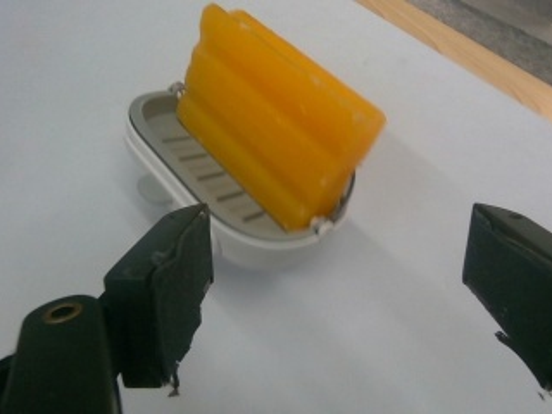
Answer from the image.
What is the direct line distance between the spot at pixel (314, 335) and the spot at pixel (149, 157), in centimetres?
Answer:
12.8 cm
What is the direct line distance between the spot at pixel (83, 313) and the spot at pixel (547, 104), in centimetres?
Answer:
34.5 cm
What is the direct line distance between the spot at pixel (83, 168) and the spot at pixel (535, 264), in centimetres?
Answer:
26.2 cm
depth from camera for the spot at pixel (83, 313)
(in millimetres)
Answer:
67 mm
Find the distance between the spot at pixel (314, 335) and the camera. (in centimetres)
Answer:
19.5 cm
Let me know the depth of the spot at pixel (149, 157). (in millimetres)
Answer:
204 mm
